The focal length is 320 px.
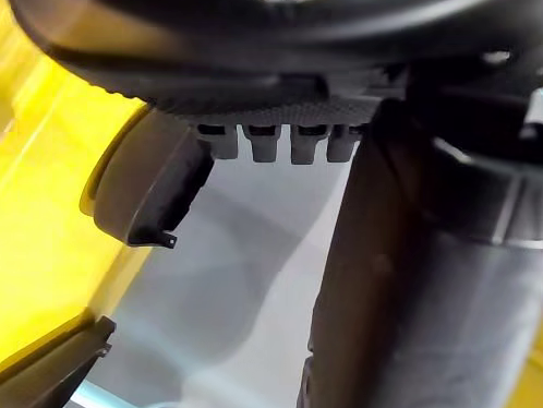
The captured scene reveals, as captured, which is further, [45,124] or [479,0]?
[45,124]

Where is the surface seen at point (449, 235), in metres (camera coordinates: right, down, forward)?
(0.024, 0.004, 0.043)

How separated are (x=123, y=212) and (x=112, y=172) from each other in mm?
30

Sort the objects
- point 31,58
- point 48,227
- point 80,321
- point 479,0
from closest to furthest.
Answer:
point 479,0, point 31,58, point 48,227, point 80,321

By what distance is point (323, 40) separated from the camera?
0.045m

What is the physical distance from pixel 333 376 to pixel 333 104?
0.052 meters

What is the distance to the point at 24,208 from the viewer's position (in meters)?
0.185

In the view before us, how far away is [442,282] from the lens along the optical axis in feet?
0.149

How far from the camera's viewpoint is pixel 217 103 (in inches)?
2.51

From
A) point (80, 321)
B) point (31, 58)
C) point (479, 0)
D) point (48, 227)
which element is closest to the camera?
point (479, 0)

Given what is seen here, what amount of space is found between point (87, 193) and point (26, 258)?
0.057 metres

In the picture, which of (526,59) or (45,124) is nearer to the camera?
(526,59)

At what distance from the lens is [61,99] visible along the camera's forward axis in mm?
163

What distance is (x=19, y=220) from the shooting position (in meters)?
0.187

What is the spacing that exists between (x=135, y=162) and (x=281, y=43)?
0.220 m

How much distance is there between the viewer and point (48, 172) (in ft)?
0.613

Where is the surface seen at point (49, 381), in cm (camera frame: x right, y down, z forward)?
(-20.0, 16.0, 29.7)

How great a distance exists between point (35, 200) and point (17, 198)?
15 millimetres

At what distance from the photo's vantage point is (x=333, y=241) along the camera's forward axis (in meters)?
0.069

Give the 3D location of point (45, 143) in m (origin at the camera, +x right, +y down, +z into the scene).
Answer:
(-0.116, -0.031, 0.170)

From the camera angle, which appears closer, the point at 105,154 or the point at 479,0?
the point at 479,0

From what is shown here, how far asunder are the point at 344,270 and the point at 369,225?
1.2 cm

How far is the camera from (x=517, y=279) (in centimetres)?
4.3
